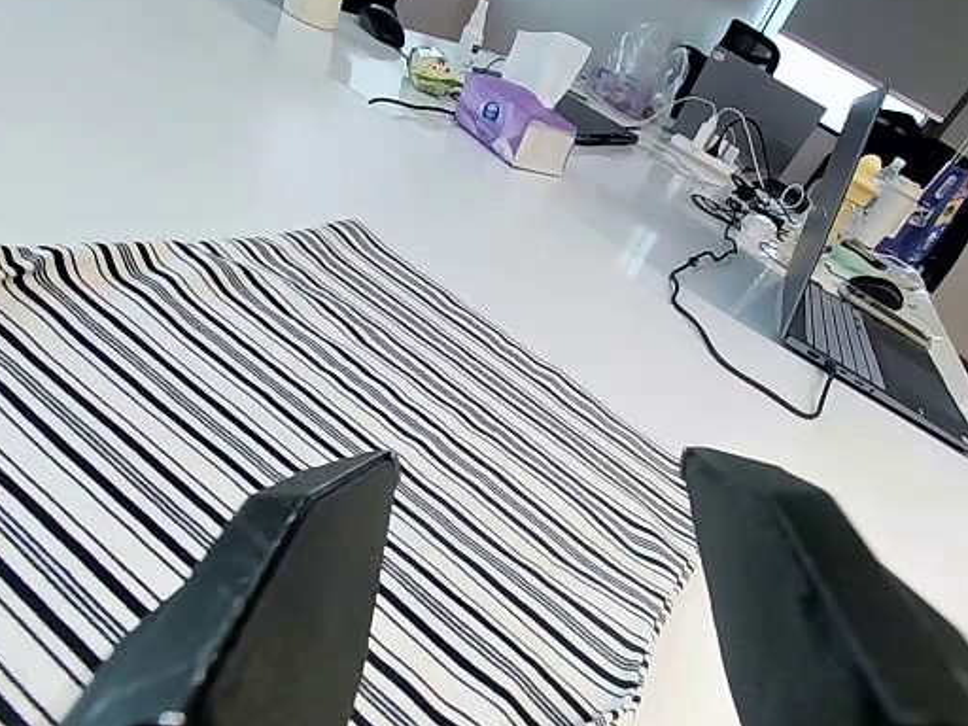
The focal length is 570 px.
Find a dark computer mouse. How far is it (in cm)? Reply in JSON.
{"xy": [380, 21], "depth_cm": 83.7}
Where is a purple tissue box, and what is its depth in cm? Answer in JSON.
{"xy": [501, 112], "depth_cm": 65.7}
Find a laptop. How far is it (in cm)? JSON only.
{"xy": [876, 358], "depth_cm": 66.6}
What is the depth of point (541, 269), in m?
0.474
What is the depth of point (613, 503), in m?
0.293
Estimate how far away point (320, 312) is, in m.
0.307
